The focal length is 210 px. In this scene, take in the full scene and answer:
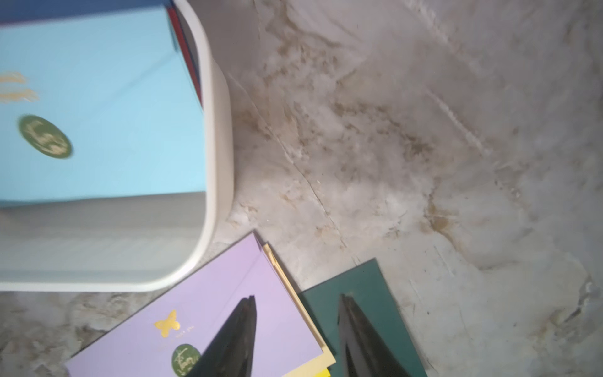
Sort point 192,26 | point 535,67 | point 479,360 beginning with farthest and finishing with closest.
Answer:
point 479,360 > point 535,67 > point 192,26

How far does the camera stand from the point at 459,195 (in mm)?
172

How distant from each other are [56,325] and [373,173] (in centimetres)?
32.4

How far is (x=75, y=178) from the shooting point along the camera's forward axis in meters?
0.161

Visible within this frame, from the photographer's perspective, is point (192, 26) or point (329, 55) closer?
point (192, 26)

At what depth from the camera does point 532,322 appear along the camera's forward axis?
7.03 inches

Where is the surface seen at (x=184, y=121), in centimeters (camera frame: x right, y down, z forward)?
(-7.0, -3.8, 13.2)

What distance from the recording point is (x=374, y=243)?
0.179m

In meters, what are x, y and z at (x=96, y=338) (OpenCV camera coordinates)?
(-0.191, 0.135, 0.201)

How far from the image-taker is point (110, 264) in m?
0.134

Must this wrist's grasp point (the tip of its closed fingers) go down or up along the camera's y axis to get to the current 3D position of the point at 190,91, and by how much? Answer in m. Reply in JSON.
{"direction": "up", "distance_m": 0.101}

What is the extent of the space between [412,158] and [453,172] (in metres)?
0.035

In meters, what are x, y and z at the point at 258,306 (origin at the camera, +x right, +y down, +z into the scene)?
(-0.034, 0.099, 0.188)

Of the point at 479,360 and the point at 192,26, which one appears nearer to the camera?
the point at 192,26

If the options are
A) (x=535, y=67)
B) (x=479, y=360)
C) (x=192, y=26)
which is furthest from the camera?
(x=479, y=360)

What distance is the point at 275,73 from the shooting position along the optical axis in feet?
0.560

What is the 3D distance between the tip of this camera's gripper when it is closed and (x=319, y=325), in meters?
0.114

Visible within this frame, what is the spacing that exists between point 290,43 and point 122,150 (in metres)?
0.144

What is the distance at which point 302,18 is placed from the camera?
16.6cm

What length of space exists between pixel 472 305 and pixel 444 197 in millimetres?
91

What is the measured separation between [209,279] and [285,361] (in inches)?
3.87

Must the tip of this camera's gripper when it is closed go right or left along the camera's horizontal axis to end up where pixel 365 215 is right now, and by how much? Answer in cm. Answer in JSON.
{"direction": "right", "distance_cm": 5.7}

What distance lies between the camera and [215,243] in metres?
0.186

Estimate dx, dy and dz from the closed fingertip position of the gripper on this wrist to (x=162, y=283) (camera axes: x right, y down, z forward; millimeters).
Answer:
(-77, 1, 25)

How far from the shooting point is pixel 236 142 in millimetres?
177

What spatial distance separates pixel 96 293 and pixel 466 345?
1.103ft
